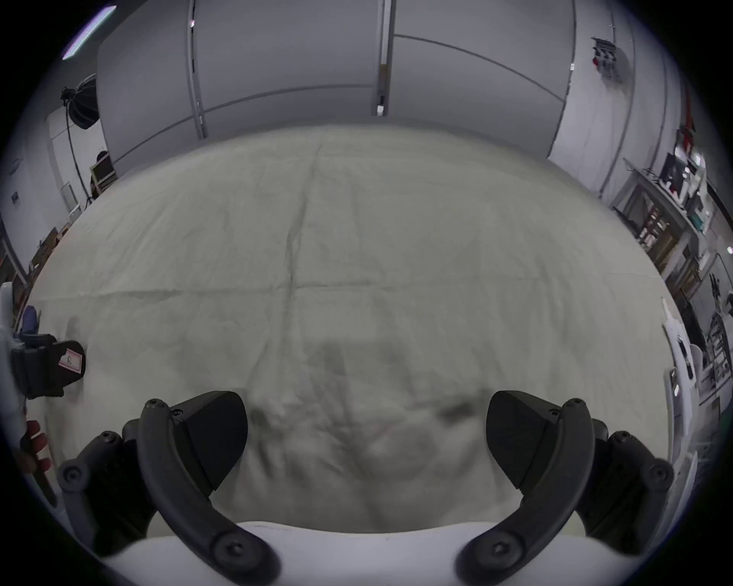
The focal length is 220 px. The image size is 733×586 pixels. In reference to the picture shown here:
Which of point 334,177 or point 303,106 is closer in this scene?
point 334,177

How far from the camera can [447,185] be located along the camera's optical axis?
0.829 ft

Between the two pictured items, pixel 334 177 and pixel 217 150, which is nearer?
pixel 334 177

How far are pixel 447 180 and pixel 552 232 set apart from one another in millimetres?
173

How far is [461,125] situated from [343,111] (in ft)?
2.137

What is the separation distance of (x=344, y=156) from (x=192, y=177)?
10.04 inches

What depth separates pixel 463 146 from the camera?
0.375 metres

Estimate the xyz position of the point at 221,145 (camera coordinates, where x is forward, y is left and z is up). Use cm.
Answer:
(36.1, 34.4, 35.3)

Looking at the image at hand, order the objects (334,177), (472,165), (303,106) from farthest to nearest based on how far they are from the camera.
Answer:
(303,106) → (472,165) → (334,177)

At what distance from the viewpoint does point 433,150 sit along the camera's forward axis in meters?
0.325

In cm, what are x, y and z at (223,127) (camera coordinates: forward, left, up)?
(73.3, 73.1, 85.0)

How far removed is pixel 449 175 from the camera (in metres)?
0.269

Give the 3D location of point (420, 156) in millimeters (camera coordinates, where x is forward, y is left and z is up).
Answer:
(301, -87, 223)

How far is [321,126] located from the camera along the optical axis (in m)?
0.385

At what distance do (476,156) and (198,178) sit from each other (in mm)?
509

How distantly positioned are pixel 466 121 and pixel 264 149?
116.8cm

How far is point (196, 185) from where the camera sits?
0.232 m

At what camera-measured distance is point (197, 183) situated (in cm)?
23.6

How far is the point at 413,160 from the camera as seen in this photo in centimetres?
28.6

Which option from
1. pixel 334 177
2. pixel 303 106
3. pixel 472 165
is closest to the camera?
pixel 334 177

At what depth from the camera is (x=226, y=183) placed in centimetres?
23.3

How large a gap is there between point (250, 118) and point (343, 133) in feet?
2.910
